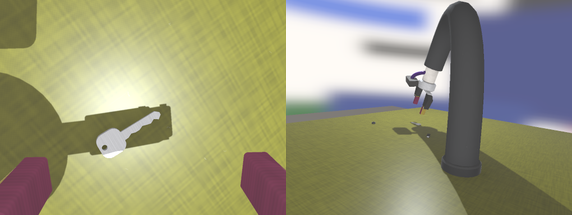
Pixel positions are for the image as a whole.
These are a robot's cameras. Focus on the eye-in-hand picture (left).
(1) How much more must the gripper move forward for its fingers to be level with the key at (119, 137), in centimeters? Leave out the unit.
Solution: 6.1
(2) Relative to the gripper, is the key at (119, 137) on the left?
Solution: Yes.
